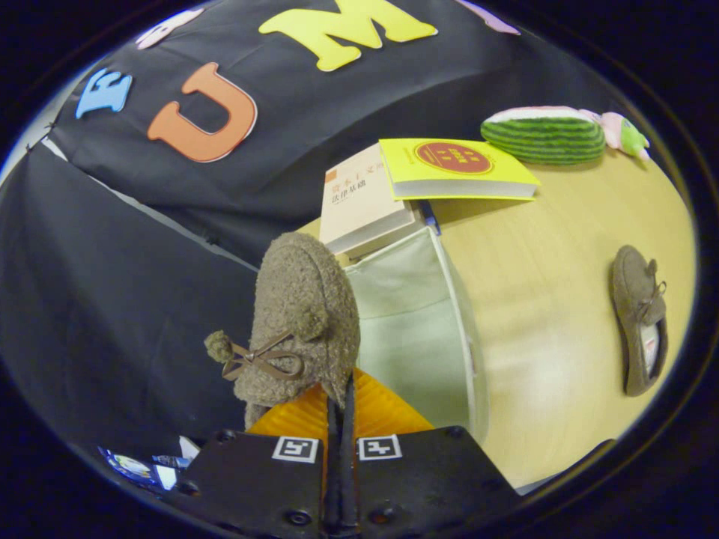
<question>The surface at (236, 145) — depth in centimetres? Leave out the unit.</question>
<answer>51.4</answer>
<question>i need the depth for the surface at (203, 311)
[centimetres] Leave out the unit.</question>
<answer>70.6</answer>
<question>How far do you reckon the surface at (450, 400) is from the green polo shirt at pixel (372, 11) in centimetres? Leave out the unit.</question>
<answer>No green polo shirt in this image</answer>
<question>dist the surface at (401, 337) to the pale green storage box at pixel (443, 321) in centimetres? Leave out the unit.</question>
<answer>7.3</answer>
